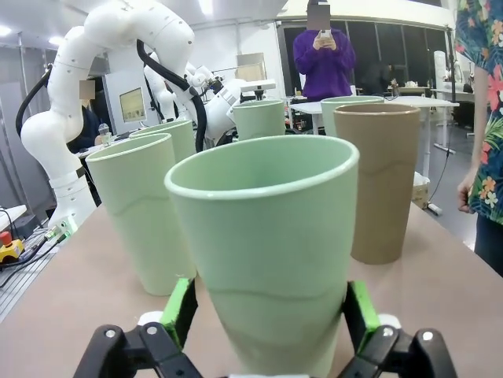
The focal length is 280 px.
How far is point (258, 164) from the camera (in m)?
0.137
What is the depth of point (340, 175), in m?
0.084
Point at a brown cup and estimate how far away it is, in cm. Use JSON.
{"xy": [383, 130], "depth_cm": 21.3}
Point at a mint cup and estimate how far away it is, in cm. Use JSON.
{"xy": [273, 276], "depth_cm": 9.7}
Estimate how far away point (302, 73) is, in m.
2.152
